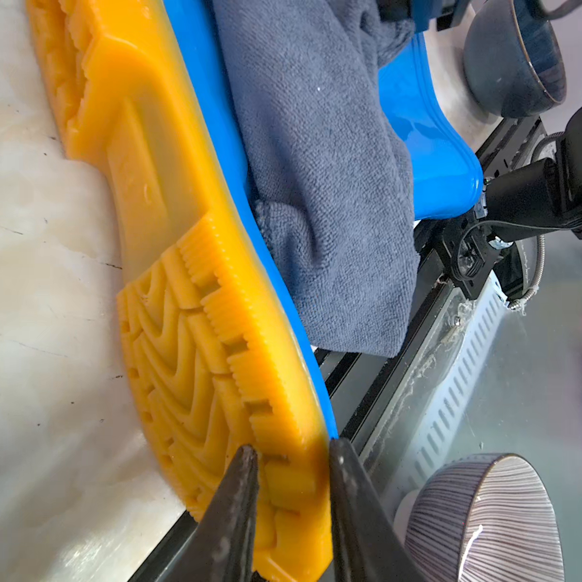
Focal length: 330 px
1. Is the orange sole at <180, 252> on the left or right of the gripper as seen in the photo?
The orange sole at <180, 252>? left.
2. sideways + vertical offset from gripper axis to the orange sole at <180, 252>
It's 3.1 cm to the left and 5.2 cm up in the gripper's frame.
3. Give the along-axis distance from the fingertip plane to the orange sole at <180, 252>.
2.5 cm.
